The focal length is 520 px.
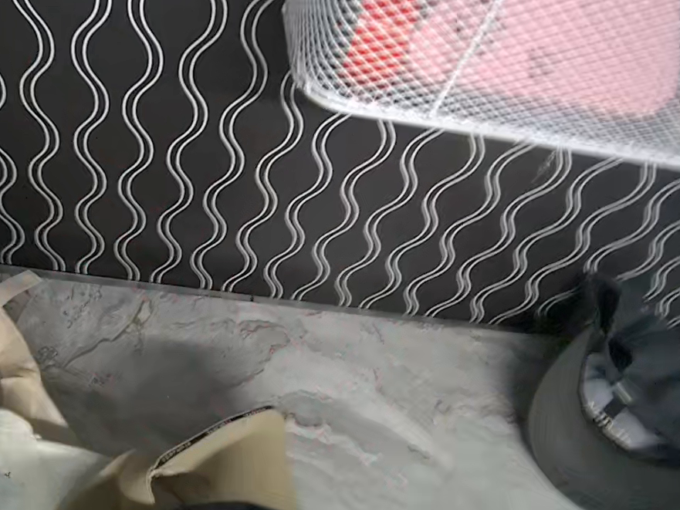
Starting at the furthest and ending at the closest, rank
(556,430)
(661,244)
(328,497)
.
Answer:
(661,244) > (556,430) > (328,497)

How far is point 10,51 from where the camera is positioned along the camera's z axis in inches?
13.94

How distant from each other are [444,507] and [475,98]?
358mm

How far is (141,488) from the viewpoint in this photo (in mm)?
285

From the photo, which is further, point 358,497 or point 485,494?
point 485,494

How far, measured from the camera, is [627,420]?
0.629m

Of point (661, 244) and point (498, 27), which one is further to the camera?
point (661, 244)

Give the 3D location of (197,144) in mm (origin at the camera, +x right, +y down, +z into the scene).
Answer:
(-125, -90, 439)

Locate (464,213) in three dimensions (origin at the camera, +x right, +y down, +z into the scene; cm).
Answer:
(10.7, -3.6, 54.3)

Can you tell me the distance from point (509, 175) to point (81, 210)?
394 millimetres

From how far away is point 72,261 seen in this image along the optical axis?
50.1cm

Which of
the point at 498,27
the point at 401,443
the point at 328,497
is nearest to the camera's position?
the point at 498,27

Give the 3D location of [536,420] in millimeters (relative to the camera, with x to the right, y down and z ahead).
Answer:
(183, 155, 575)

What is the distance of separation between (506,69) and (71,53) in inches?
11.74

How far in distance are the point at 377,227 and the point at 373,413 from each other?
17.0 centimetres

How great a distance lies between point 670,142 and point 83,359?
440 millimetres

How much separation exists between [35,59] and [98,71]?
0.161 feet

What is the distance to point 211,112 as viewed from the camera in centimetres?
42.1

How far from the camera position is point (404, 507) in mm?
480

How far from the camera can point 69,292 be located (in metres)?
0.476

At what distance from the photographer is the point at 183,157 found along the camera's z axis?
1.457ft

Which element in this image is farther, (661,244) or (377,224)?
(661,244)

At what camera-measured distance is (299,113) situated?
0.437m
